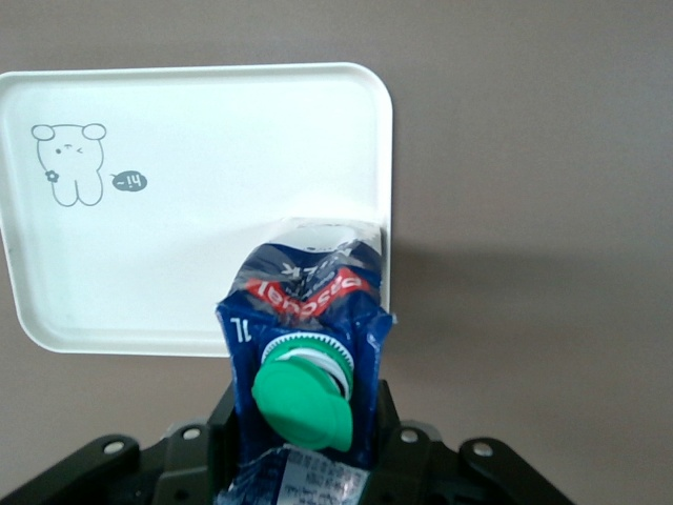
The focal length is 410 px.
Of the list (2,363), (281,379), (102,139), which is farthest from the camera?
(2,363)

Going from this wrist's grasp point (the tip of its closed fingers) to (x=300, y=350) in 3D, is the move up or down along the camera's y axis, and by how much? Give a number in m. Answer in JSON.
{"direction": "up", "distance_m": 0.031}

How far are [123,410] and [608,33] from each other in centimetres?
48.7

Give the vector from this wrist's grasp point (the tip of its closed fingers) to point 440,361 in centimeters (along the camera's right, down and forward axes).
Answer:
(9.4, 2.8, 17.0)

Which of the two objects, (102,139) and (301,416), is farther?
(102,139)

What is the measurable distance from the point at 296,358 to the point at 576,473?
0.354 m

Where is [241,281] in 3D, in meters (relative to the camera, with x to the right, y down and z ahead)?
(-0.035, 0.010, 0.144)

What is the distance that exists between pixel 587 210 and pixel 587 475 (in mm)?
229

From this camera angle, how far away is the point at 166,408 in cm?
36.0

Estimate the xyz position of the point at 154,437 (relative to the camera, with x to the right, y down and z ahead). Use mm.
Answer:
(-168, 166, 367)

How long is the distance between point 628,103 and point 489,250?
14.0 centimetres

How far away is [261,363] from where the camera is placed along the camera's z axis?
12.9 cm

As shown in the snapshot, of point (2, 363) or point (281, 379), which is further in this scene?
point (2, 363)

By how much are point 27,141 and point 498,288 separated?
38.7 centimetres

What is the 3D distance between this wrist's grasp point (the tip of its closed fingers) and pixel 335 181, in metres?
0.183

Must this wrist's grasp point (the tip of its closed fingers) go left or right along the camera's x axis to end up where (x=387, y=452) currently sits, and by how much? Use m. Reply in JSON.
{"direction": "right", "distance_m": 0.024}

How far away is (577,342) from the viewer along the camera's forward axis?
324mm

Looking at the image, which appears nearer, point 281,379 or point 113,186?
point 281,379

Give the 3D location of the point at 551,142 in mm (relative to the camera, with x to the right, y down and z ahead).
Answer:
(155, -81, 294)

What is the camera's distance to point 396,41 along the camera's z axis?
28.6 centimetres

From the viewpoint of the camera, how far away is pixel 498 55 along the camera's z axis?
28.4 cm

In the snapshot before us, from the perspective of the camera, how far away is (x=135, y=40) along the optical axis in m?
0.297

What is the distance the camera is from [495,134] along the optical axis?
0.296 metres

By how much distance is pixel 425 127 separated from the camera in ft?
0.976

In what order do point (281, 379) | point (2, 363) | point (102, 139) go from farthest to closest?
point (2, 363), point (102, 139), point (281, 379)

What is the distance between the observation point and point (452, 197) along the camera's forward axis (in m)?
0.307

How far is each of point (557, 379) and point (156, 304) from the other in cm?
33.8
